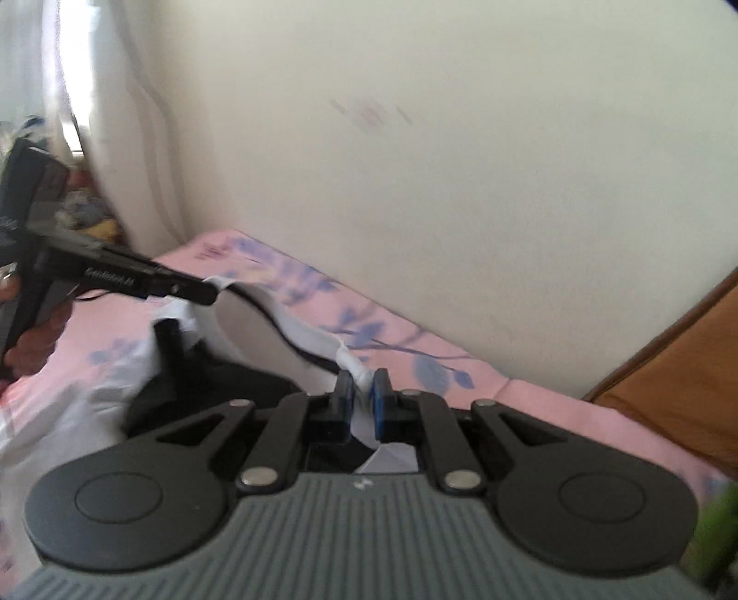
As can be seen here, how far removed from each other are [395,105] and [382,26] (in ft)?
0.21

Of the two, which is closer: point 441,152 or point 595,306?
point 595,306

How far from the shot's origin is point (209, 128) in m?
0.45

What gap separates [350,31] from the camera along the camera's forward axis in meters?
0.21

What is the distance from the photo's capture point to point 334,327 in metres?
0.34

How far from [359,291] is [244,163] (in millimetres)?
238

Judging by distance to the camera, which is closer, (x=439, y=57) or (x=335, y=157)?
(x=439, y=57)

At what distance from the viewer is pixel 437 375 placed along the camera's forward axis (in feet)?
0.92

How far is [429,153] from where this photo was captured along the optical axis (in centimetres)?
22.8

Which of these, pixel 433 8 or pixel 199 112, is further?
pixel 199 112

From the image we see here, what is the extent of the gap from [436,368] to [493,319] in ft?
0.22

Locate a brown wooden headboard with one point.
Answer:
[683,369]

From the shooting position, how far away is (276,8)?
0.811 feet

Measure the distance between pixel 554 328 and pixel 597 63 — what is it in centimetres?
17.6

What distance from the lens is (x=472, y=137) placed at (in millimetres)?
199

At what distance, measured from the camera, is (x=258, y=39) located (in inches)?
11.30

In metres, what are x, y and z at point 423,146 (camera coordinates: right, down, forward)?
(0.046, -0.108, 0.229)

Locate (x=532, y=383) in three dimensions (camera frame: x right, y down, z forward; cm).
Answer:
(13.9, 7.0, 24.7)
